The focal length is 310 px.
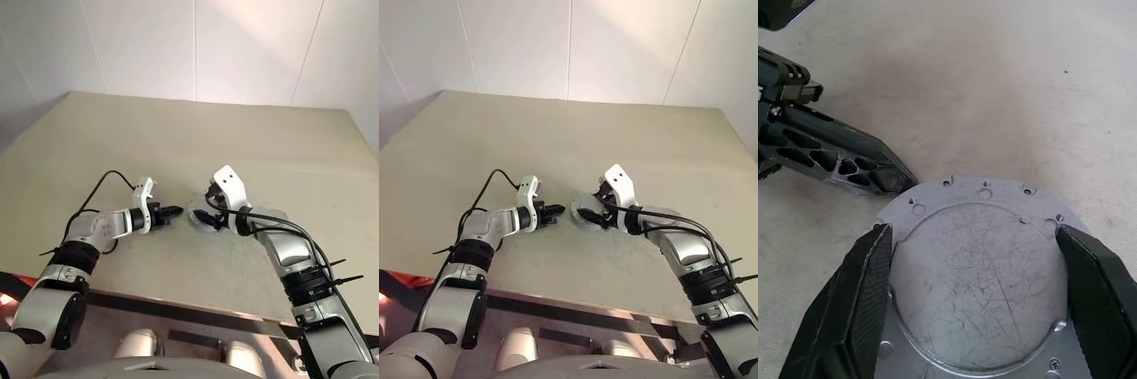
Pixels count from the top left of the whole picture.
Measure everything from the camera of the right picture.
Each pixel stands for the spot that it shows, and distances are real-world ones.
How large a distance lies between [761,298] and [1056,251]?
0.11m

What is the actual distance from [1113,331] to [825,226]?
114 millimetres

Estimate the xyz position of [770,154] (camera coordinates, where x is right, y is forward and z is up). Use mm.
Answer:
(-72, 123, 14)

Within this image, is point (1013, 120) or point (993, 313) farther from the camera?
point (1013, 120)

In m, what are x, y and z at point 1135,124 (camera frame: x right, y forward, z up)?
(0.098, 0.161, 0.034)

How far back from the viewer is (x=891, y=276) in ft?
0.32

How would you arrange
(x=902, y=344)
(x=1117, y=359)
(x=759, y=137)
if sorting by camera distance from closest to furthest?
(x=1117, y=359) < (x=902, y=344) < (x=759, y=137)

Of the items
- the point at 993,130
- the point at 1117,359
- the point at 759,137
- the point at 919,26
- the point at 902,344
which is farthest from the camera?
the point at 919,26

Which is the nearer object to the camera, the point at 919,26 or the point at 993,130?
the point at 993,130

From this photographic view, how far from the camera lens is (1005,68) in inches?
7.48

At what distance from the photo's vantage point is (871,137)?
129mm

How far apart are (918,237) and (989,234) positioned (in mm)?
24

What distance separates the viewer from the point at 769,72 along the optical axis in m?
0.11

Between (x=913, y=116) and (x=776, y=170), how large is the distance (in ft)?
0.24

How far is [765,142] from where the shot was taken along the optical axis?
12.1 centimetres

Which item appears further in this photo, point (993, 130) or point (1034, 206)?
point (993, 130)

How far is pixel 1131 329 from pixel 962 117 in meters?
0.13

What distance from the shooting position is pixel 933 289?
9.5 cm

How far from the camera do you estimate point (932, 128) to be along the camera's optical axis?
0.17m

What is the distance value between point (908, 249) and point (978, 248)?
23 mm

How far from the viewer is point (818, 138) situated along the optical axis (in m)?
0.12

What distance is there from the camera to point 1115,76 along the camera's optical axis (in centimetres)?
18.1

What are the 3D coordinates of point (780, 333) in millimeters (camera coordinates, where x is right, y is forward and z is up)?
(-62, 112, -53)
